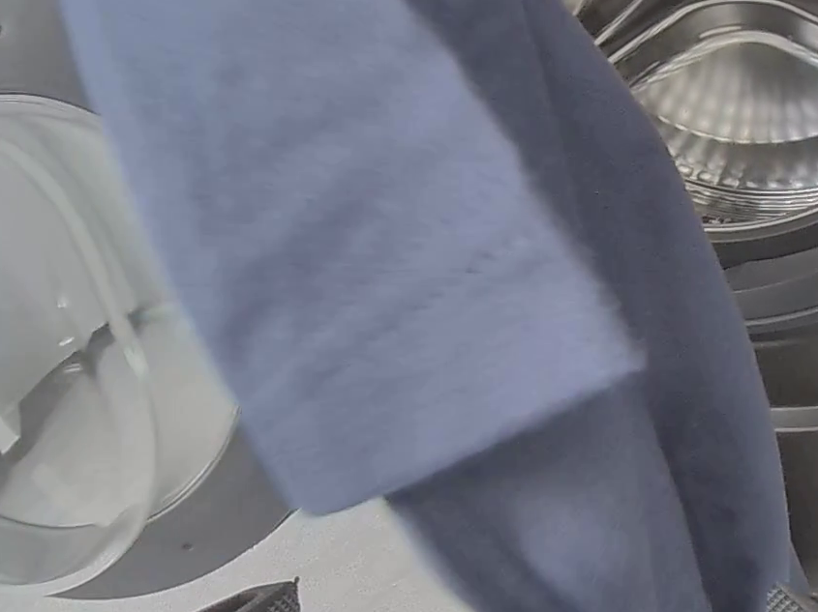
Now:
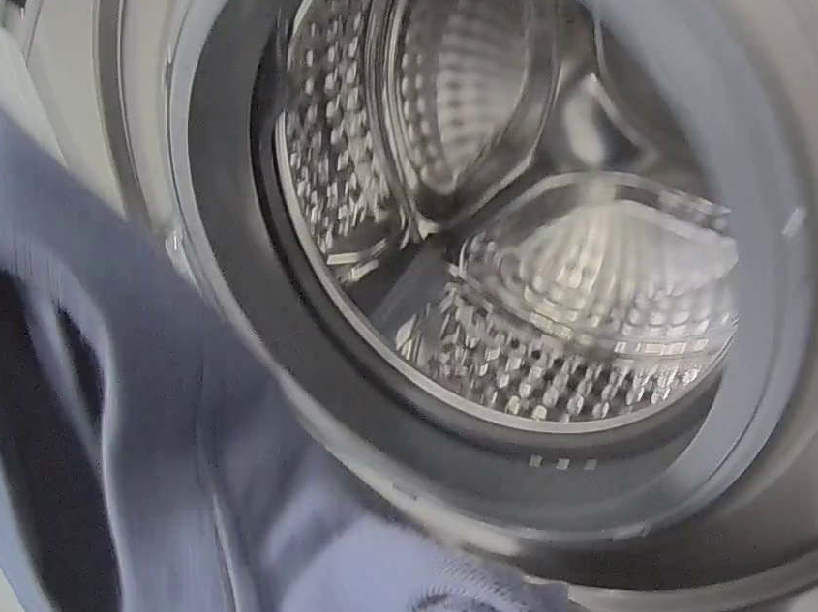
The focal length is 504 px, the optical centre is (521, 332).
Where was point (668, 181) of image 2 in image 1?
[808, 9]
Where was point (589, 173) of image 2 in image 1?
[724, 0]
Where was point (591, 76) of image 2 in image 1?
out of view
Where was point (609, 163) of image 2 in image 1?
out of view
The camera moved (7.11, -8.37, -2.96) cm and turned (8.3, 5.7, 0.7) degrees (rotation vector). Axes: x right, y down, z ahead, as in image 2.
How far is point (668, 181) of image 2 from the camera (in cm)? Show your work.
Same point in image 1: (808, 9)
Lens distortion: too large to triangulate
Estimated depth ≈ 42.5 cm
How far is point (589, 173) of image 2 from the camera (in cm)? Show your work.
Same point in image 1: (724, 0)
Lens distortion: too large to triangulate
Estimated depth ≈ 45.3 cm
